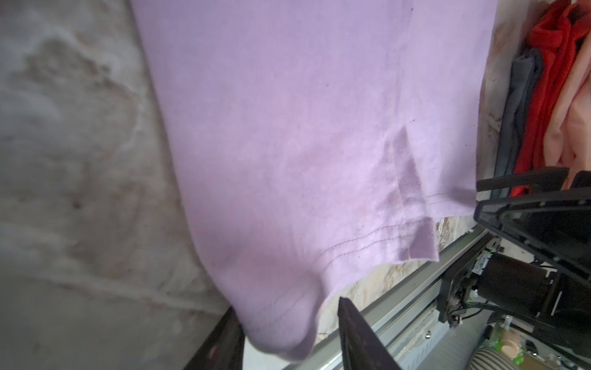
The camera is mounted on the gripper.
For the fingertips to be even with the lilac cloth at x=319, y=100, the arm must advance 0.03m.
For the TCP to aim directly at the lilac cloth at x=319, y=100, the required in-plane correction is 0.01m right and 0.08m up.
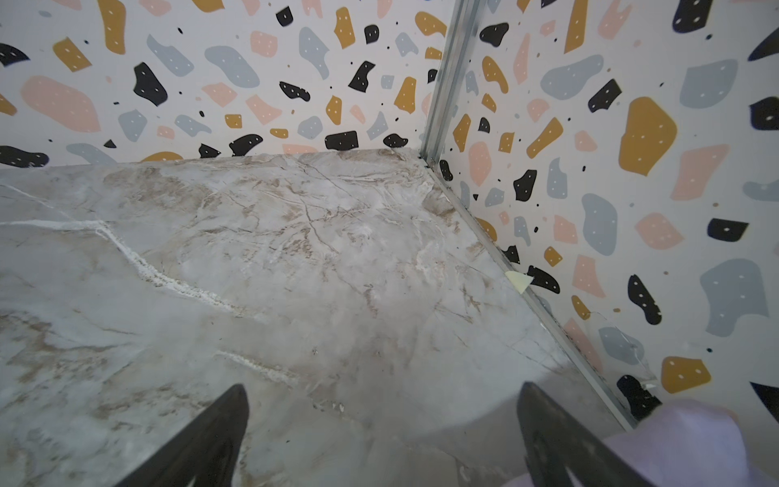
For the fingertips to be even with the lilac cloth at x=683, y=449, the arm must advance 0.02m.
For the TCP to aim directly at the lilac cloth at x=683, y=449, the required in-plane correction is 0.16m right and 0.07m down.
